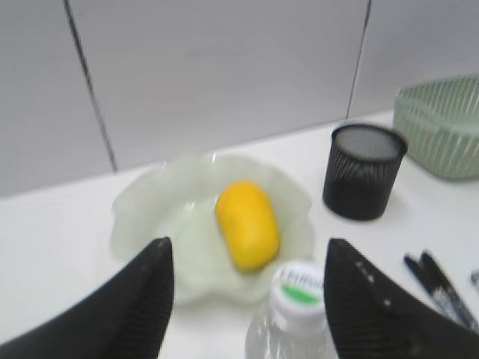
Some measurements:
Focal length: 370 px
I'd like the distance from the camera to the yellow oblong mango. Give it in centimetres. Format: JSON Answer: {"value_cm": 37.8}
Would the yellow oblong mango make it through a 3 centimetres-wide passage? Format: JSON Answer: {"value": false}
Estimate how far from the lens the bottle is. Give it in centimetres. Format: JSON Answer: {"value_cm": 18.5}
